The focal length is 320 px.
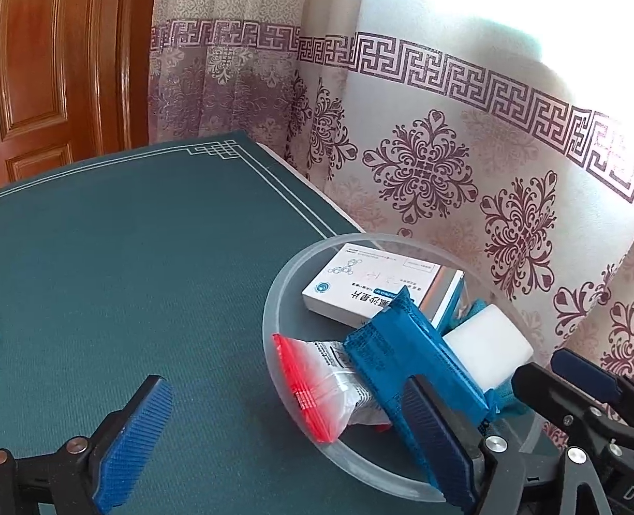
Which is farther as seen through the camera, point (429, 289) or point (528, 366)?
point (429, 289)

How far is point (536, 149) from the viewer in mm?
246

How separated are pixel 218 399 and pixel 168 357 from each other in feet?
0.153

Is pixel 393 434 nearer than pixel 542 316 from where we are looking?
Yes

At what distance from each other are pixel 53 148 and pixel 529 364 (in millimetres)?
948

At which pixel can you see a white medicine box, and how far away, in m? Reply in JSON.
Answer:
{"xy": [369, 283], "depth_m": 0.219}

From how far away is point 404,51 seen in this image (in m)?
0.272

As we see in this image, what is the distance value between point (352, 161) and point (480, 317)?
0.242 meters

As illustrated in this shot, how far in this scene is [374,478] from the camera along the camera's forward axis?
12.5 centimetres

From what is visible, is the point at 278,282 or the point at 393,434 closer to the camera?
the point at 393,434

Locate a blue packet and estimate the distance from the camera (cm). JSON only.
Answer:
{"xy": [410, 356], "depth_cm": 15.3}

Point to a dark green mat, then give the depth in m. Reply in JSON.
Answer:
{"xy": [104, 262], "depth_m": 0.240}

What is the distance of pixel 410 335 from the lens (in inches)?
6.25

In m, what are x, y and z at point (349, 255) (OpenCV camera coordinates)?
(0.025, -0.002, 0.249)

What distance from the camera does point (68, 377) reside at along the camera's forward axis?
15.3 cm

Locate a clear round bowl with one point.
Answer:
(367, 471)

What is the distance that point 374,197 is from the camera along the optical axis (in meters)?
0.379

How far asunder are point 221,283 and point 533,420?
263 millimetres

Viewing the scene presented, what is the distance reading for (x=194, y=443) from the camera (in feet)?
0.489

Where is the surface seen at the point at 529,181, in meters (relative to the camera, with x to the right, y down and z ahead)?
(0.212, -0.080, 0.260)

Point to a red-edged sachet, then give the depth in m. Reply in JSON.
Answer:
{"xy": [312, 387], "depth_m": 0.149}

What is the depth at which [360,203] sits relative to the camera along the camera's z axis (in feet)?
1.266

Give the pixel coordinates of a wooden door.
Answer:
(1, 71)
